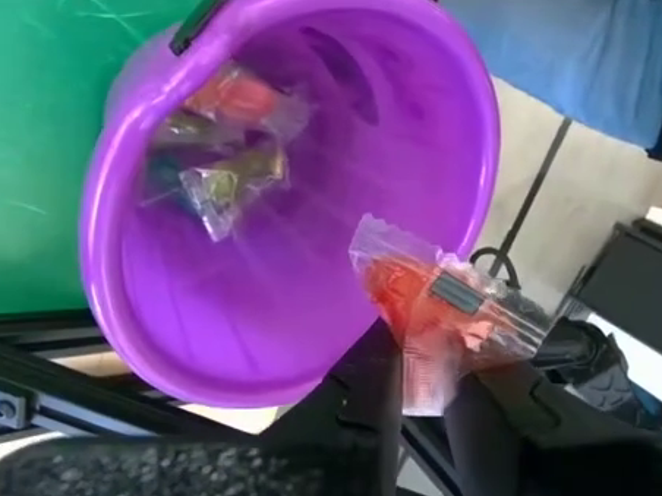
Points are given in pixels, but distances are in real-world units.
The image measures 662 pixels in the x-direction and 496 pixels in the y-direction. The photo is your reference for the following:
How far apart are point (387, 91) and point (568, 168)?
2133 millimetres

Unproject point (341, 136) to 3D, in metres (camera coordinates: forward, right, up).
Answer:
(0.271, 0.007, 0.063)

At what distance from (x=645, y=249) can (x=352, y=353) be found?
306.9 centimetres

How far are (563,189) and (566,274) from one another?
72.6cm

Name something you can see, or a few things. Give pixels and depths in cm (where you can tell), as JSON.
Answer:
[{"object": "bowl", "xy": [170, 353], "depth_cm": 17.3}, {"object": "red sweet", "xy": [445, 299]}]

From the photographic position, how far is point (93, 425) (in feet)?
0.75

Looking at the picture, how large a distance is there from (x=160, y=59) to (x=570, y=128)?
6.918 feet

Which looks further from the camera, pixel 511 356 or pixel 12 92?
pixel 12 92

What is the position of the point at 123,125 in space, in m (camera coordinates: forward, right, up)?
(0.121, -0.050, 0.030)

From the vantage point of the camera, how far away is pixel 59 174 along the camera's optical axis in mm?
245

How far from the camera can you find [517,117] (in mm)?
1686

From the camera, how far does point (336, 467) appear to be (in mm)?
35

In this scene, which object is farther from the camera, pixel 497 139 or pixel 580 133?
pixel 580 133

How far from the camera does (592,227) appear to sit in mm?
2510

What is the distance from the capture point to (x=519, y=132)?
1732mm

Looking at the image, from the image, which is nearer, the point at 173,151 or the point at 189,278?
the point at 189,278

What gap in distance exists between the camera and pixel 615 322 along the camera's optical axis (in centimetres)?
257.3

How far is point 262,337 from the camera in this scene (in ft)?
0.73
